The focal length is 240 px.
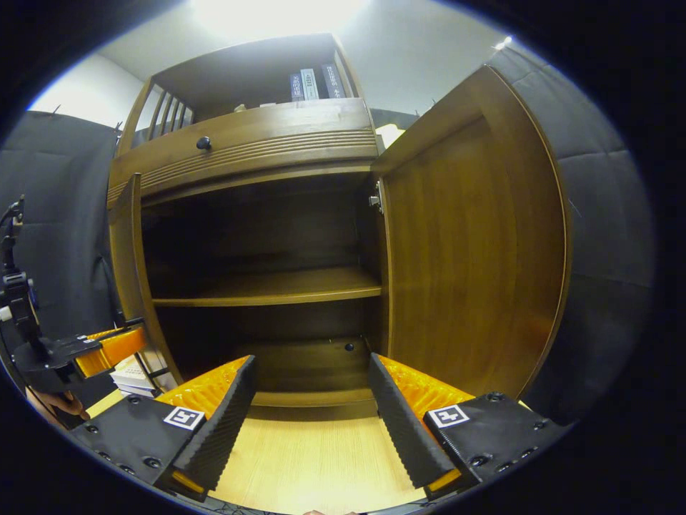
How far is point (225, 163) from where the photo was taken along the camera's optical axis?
1.031ft

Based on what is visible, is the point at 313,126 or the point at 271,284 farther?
the point at 271,284

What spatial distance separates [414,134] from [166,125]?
0.807 metres

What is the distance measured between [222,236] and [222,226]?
0.039 meters

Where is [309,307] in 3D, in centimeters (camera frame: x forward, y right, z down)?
(75.7, -11.3, 19.6)

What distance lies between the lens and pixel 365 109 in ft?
1.090

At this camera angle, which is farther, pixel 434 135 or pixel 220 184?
pixel 220 184

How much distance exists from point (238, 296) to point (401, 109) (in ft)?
5.391

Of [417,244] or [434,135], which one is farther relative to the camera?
[417,244]

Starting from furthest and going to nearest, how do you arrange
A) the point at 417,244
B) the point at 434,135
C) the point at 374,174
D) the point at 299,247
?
the point at 299,247
the point at 374,174
the point at 417,244
the point at 434,135

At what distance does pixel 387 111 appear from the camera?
1.242 m

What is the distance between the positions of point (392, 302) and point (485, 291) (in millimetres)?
215

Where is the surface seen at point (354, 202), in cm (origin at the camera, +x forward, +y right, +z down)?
(70.6, 3.8, -19.8)

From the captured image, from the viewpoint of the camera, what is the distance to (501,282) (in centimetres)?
12.0

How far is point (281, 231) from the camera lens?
705 millimetres

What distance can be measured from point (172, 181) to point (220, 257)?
0.429 meters

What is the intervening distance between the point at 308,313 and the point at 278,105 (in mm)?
694

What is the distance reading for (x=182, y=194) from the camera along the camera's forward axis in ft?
1.037

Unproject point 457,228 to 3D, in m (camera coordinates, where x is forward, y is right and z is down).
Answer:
(0.168, 0.093, -0.026)

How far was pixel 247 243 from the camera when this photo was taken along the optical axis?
697 mm

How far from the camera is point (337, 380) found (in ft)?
1.681

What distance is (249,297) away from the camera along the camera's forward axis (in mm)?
364

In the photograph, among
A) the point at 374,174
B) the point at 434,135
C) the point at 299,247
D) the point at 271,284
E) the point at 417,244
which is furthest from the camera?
the point at 299,247
